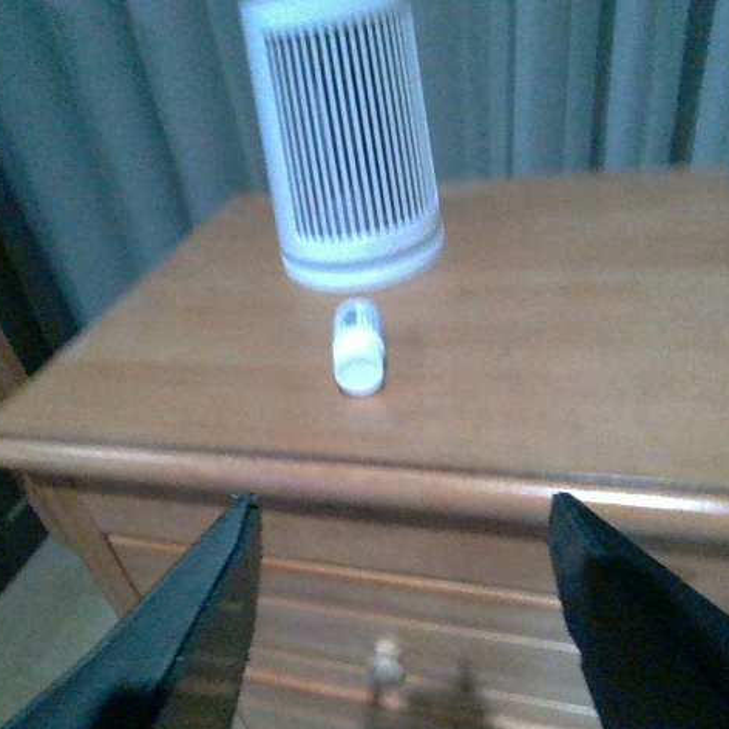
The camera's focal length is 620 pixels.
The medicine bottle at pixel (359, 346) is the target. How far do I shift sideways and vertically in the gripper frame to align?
left: 0.4cm / down: 7.7cm
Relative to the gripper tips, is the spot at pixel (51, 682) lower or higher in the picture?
lower
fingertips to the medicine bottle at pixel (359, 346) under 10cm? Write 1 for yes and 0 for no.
0
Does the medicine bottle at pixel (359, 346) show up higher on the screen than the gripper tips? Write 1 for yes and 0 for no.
1
